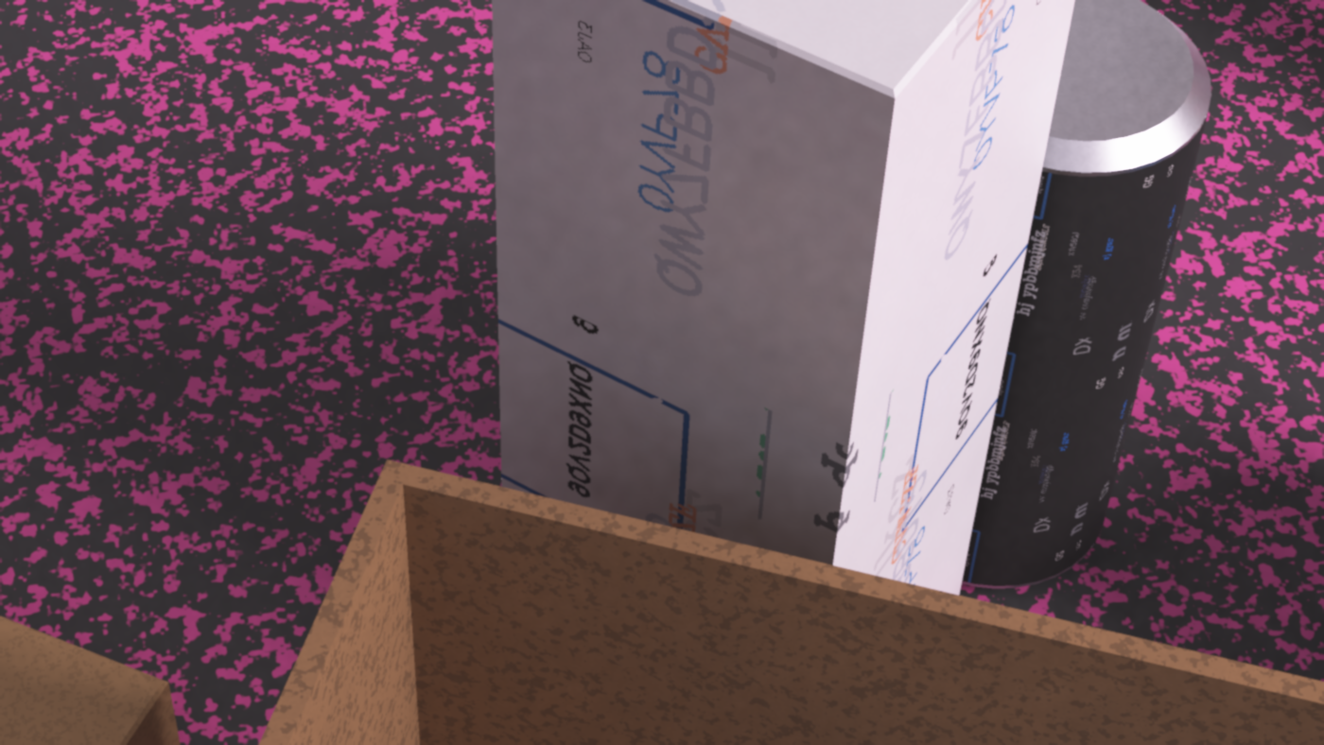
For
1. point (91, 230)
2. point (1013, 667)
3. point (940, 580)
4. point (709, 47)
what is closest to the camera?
point (709, 47)

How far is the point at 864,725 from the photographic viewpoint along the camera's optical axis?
456 millimetres

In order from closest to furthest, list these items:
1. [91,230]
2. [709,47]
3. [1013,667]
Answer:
1. [709,47]
2. [1013,667]
3. [91,230]

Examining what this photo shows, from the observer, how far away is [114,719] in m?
0.515

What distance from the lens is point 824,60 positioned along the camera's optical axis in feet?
1.271

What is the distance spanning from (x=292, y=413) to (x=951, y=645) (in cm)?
22.2

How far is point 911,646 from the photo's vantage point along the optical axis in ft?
1.432

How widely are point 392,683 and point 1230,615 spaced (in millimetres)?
205

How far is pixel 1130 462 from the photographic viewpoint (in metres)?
0.607

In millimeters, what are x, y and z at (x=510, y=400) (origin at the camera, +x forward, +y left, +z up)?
(489, 28, -5)

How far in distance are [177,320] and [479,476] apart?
8.6 cm

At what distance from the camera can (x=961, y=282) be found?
1.512 ft

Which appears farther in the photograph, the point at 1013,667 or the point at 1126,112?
the point at 1126,112

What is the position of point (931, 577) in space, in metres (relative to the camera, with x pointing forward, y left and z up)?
(0.540, -0.055, -0.042)

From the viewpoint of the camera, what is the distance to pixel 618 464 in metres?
0.483

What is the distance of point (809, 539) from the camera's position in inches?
18.33

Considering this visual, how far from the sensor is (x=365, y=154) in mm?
665

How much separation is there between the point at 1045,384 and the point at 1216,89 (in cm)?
19.5

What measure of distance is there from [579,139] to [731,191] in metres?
0.029

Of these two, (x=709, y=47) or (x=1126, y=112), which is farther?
(x=1126, y=112)

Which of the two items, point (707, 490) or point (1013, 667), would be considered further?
point (707, 490)

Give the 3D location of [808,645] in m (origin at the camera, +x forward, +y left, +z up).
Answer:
(0.444, -0.024, -0.046)

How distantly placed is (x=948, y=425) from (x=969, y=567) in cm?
8.2
